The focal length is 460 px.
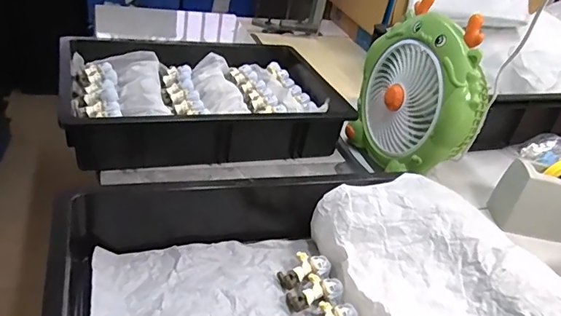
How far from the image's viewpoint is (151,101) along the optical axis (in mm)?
688

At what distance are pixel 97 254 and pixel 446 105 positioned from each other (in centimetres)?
45.5

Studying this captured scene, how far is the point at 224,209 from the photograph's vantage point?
1.930 ft

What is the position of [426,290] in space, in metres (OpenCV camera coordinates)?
(0.147, 0.134, 0.467)

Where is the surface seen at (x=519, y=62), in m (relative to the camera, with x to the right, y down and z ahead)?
(0.496, -0.197, 0.958)

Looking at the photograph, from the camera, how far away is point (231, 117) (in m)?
0.645

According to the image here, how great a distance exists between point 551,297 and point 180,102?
0.565m

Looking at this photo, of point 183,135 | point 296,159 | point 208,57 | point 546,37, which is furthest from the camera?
point 546,37

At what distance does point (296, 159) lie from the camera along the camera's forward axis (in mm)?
728

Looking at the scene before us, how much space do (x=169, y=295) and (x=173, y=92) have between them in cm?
40.1

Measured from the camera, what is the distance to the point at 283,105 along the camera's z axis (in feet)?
2.522

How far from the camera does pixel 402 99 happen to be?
2.215 ft

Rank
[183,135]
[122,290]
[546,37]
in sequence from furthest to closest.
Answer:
[546,37] > [183,135] > [122,290]

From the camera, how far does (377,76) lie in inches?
29.47

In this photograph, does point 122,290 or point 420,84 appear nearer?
point 122,290

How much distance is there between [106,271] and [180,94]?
1.195 feet

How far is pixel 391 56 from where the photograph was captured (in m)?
0.717

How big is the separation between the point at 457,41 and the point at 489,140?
1.013ft

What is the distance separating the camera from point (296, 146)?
713 mm

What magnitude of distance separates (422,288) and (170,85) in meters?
0.534

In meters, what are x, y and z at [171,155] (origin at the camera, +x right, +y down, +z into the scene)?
(-0.155, -0.004, 0.658)

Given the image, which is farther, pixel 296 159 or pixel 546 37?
pixel 546 37

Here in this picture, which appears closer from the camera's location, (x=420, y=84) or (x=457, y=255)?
(x=457, y=255)
